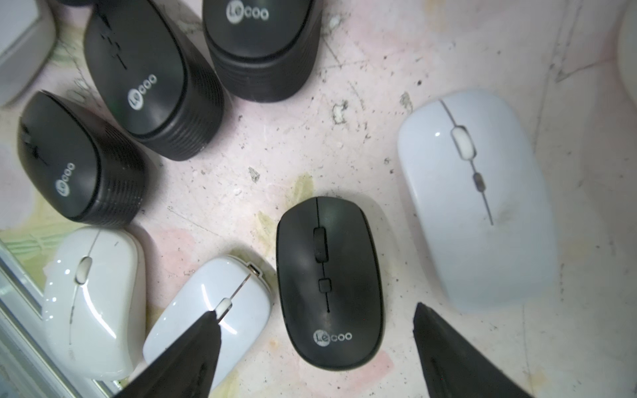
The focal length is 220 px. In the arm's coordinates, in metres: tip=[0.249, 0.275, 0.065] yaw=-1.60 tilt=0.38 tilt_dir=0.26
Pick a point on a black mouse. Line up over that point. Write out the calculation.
Black mouse: at (330, 288)
Going straight down, the gripper lands at: (321, 291)
Gap right in the picture ≈ 0.005 m
Gap up in the picture ≈ 0.001 m
Picture right, in the arm's axes = (cos(yaw), sin(yaw)) = (cos(-1.60), sin(-1.60)) = (-0.029, -1.000)
Picture up, in the arm's axes = (-sin(yaw), cos(yaw)) = (1.000, -0.029)
Move = gap right * picture right + gap up * picture up = 0.005 * (-0.029, -1.000) + 0.001 * (1.000, -0.029) = (0.001, -0.005) m
New position = tip + move = (0.249, 0.275) + (0.001, -0.005) = (0.250, 0.270) m
Length of the move = sqrt(0.001^2 + (-0.005)^2) = 0.005 m
Lined up already (within 0.02 m)? 0.005 < 0.02, so yes
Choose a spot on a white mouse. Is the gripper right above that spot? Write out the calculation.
White mouse: at (476, 184)
Going straight down, the gripper lands at: (321, 291)
Gap right in the picture ≈ 0.071 m
Gap up in the picture ≈ 0.054 m
Picture right, in the arm's axes = (cos(yaw), sin(yaw)) = (cos(-1.60), sin(-1.60)) = (-0.029, -1.000)
Picture up, in the arm's axes = (-sin(yaw), cos(yaw)) = (1.000, -0.029)
Move = gap right * picture right + gap up * picture up = 0.071 * (-0.029, -1.000) + 0.054 * (1.000, -0.029) = (0.052, -0.073) m
New position = tip + move = (0.249, 0.275) + (0.052, -0.073) = (0.301, 0.202) m
Length of the move = sqrt(0.052^2 + (-0.073)^2) = 0.090 m
Lined up (within 0.02 m)? 0.090 >= 0.02, so no
